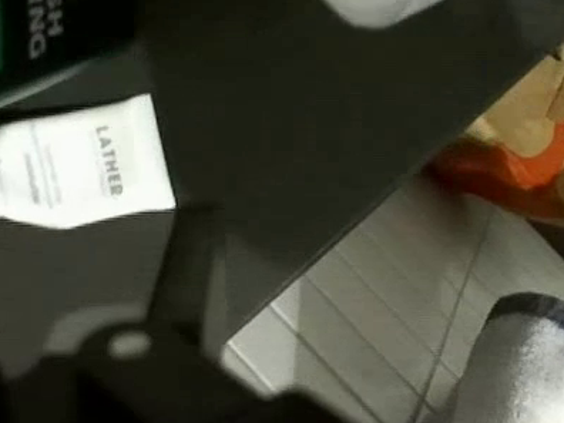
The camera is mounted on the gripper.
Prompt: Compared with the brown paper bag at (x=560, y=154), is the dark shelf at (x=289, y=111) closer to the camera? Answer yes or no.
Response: Yes

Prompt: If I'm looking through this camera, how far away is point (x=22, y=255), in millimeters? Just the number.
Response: 463

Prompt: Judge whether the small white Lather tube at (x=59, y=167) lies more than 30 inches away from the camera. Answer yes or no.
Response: No

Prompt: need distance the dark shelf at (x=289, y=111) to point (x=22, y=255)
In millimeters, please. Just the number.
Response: 143

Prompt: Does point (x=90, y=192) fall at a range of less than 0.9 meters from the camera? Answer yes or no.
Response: Yes

